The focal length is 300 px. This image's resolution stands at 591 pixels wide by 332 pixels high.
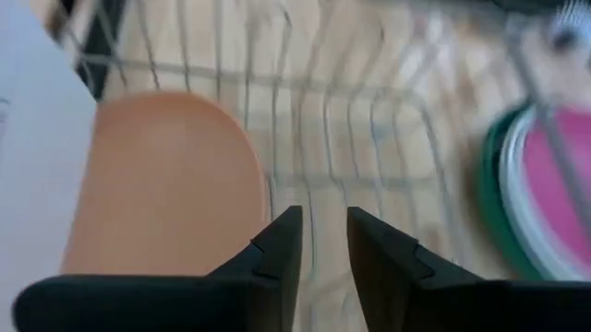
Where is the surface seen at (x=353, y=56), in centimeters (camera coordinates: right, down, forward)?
(7.0, -14.4, 38.1)

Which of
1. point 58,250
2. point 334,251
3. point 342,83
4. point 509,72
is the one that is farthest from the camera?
point 509,72

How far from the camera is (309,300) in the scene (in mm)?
252

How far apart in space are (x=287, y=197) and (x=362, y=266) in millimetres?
198

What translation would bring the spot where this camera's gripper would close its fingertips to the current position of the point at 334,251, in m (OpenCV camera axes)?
(0.023, 0.056, 0.164)

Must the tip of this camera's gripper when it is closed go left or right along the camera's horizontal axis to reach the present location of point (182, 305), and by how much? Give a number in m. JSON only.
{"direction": "left", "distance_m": 0.024}

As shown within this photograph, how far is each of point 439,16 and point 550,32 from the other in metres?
0.200

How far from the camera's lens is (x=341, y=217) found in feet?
0.946

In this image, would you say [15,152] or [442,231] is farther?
[442,231]

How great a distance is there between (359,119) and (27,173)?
288 millimetres

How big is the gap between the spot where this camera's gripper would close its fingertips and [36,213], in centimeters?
15.5

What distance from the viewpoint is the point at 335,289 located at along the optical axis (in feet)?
0.854

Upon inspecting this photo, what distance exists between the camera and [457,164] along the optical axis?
349mm

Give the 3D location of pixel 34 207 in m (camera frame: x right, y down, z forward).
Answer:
(-0.137, 0.020, 0.154)

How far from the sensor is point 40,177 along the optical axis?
15.8cm

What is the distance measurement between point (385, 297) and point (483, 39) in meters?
0.519

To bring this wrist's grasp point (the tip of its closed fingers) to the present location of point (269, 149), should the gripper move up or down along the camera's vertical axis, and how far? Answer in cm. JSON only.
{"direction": "up", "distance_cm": 3.8}

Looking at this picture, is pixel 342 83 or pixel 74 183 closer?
pixel 74 183

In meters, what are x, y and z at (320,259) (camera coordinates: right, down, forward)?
(0.020, 0.081, 0.267)

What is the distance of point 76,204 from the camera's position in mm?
194

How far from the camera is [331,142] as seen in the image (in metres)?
0.319

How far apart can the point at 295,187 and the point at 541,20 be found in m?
0.505

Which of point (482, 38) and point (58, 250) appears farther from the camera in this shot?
point (482, 38)

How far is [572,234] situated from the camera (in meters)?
0.283

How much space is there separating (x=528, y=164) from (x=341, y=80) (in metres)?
0.219

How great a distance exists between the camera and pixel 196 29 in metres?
0.339

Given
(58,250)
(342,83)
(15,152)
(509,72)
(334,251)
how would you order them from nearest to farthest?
(15,152)
(58,250)
(334,251)
(342,83)
(509,72)
